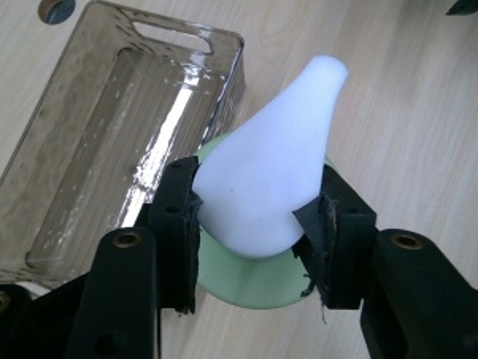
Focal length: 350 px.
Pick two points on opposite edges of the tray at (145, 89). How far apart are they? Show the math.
Real size ~ 27.4 cm
Edges: (49, 286), (180, 21)
Size in the image = sqrt((180 - 49)**2 + (286 - 21)**2) = 296 px
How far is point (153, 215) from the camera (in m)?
0.08
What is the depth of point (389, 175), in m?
0.32
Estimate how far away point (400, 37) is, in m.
0.35
